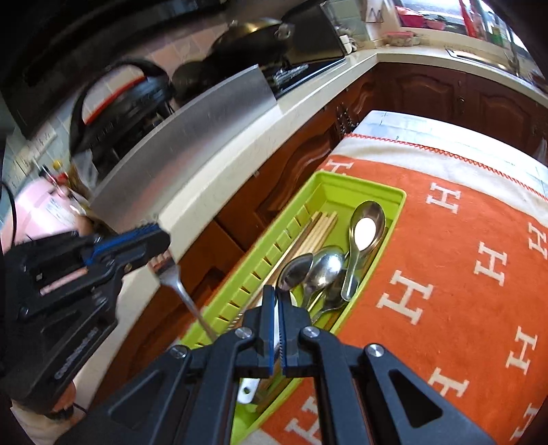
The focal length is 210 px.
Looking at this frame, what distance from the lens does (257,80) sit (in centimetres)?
29.3

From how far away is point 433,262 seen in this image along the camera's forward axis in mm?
173

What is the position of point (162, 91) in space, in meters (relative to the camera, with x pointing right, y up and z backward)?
(-0.217, 0.279, -0.289)

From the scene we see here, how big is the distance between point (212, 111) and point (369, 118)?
33.5cm

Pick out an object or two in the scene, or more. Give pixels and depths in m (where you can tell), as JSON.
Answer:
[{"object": "spoon", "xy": [296, 266]}, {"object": "fork", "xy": [171, 270]}, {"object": "green tray", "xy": [397, 202], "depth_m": 0.195}]

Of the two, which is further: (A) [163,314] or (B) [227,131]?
(B) [227,131]

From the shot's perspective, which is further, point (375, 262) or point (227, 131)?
point (227, 131)

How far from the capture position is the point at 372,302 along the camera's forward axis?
0.593 feet

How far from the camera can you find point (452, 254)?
0.17 m

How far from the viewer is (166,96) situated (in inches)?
11.73

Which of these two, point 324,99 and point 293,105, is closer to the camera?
point 293,105

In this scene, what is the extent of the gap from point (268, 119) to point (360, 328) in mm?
322

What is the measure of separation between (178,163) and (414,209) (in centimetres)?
31.5

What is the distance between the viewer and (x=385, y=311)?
0.17m

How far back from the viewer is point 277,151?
1.075 feet

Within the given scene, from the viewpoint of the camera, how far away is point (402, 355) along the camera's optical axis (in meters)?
0.14

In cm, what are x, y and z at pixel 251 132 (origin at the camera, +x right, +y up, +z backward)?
(-3.5, 15.8, -29.2)

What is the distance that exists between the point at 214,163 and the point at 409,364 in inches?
12.93
